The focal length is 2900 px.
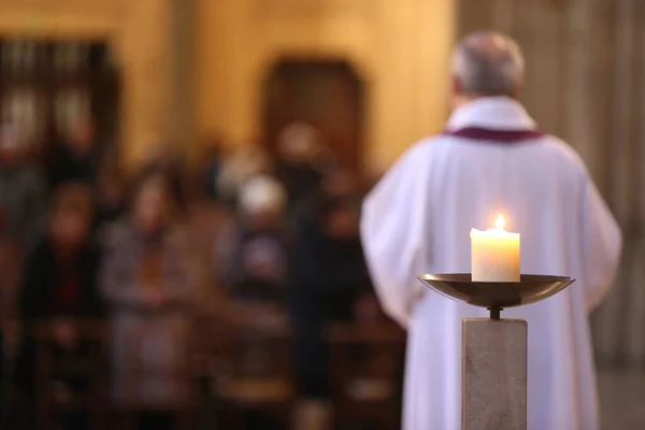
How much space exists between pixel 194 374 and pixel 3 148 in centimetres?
1059

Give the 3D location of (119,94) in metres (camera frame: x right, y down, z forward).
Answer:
(-2.64, -1.58, 37.84)

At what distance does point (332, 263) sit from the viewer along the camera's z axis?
17.0 metres

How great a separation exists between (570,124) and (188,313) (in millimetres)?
4635

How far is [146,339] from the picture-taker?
1584 cm

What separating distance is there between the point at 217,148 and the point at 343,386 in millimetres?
17807

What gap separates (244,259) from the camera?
18375 mm

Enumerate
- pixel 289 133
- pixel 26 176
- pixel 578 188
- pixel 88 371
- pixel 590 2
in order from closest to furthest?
1. pixel 578 188
2. pixel 88 371
3. pixel 590 2
4. pixel 26 176
5. pixel 289 133

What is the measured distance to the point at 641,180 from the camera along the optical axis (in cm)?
2005

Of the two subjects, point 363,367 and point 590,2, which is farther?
point 590,2

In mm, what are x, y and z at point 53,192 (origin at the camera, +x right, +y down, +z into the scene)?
(-2601, -213, 28016)

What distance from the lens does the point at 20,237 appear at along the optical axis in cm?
2591

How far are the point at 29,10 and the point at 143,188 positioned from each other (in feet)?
70.9

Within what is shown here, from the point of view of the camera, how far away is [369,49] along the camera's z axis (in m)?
40.6

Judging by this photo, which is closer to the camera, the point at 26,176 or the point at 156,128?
the point at 26,176

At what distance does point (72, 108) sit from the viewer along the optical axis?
3806 cm

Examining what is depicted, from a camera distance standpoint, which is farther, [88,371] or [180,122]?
[180,122]

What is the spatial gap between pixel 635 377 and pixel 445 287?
1290 cm

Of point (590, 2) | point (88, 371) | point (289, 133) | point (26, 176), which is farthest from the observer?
point (289, 133)

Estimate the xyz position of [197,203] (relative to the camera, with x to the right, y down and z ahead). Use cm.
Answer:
(-131, -12, 3033)

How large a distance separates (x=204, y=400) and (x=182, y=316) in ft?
1.70

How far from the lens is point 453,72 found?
946 centimetres

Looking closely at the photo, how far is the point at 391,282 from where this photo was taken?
9.41m
